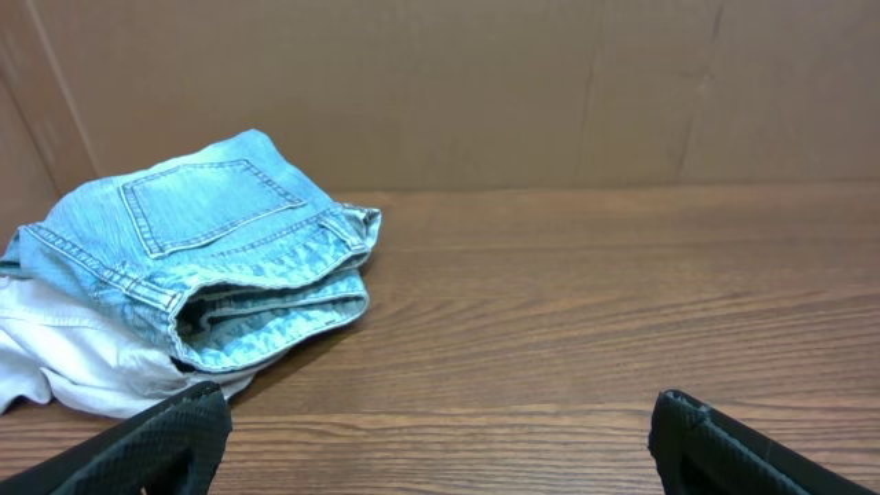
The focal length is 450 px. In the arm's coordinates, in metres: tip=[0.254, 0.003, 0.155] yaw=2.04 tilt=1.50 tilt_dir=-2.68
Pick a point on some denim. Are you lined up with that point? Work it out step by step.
Denim: pixel (202, 246)
Going straight down, the gripper lands: below the image
Error right in the image ≈ -0.191 m
Error up in the image ≈ 0.243 m
Image right, in the arm's axes = (cos(yaw), sin(yaw)) = (cos(2.04), sin(2.04)) = (-0.452, 0.892)
Image up, in the arm's axes = (-sin(yaw), cos(yaw)) = (-0.892, -0.452)
Move = error right × image right + error up × image up = -0.191 × (-0.452, 0.892) + 0.243 × (-0.892, -0.452) = (-0.130, -0.280) m
Target = tip + move = (0.254, 0.003) + (-0.130, -0.280) = (0.124, -0.277) m
Distance to move = √((-0.130)² + (-0.280)²) = 0.309 m
Lined up (within 0.02 m)? 0.309 ≥ 0.02, so no
